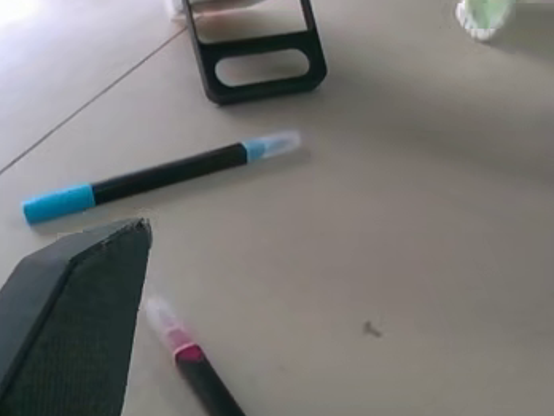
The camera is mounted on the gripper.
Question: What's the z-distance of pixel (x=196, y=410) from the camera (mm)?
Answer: 213

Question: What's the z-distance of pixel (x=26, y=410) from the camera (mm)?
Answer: 63

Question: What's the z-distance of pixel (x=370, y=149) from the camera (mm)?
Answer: 338

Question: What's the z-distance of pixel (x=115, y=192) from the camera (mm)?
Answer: 301

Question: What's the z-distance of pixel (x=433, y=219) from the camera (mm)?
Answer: 291

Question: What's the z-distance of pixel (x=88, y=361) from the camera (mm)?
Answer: 76

